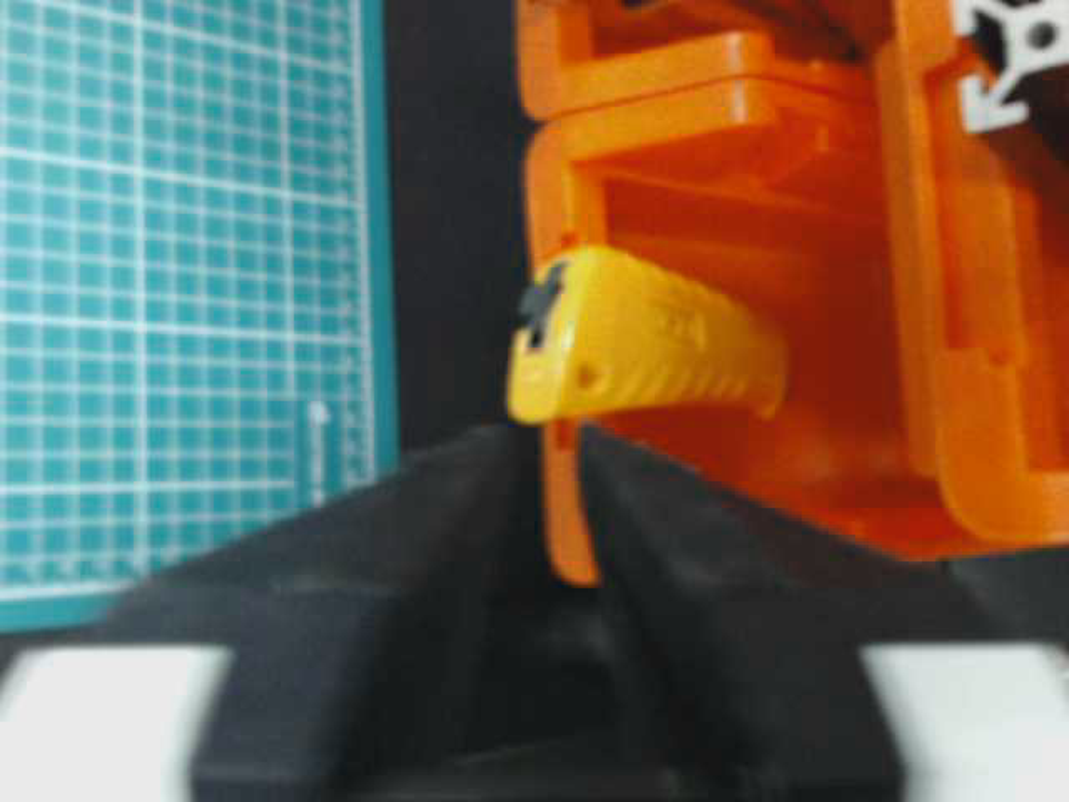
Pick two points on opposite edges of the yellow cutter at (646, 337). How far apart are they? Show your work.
True size ≈ 3.1 cm
Opposite edges: (644, 261), (648, 406)
Size in the image = √((648 - 644)² + (406 - 261)²) = 145 px
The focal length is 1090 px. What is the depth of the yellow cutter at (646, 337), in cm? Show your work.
Distance from the camera = focal length × true size / size in the image = 1090 × 3.1 / 145 = 23.3 cm
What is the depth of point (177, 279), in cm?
33.2
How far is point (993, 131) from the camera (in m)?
0.136
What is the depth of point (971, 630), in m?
0.085
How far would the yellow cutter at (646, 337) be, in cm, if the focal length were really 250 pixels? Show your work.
Distance from the camera = focal length × true size / size in the image = 250 × 3.1 / 145 = 5.3 cm
